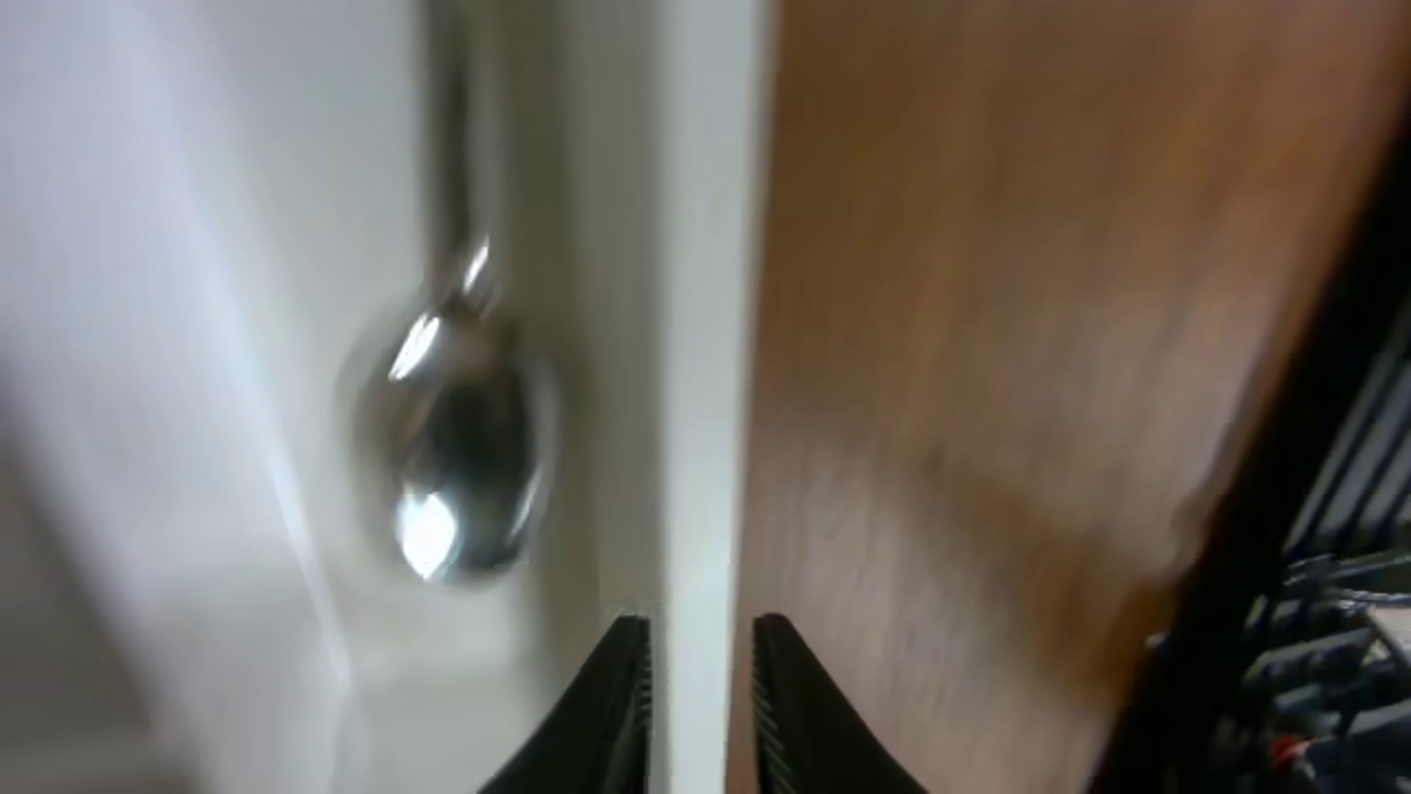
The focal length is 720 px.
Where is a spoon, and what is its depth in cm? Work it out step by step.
Pixel: (468, 406)
Edge pixels: (375, 378), (544, 367)
Size in the image = sqrt((544 - 375)^2 + (378 - 367)^2) = 169 px
Actual size: about 3.9 cm
Depth = focal length * actual size / size in the image = 720 * 3.9 / 169 = 16.6 cm
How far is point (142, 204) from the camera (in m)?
0.139
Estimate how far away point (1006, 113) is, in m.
0.175
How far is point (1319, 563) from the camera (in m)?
0.273
